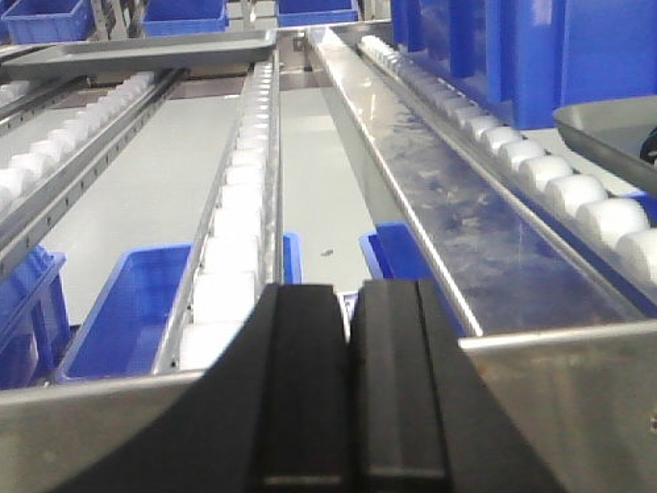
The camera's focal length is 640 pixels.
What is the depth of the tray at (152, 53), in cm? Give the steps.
Physical size ≈ 34.6 cm
Edges: (3, 65), (274, 44)
Size in pixels = √((274 - 3)² + (65 - 44)²) = 272 px
Depth = focal length × physical size / size in pixels = 640 × 34.6 / 272 = 81.4 cm
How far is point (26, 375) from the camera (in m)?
0.97
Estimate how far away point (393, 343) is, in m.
0.09
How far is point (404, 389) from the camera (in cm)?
8.3
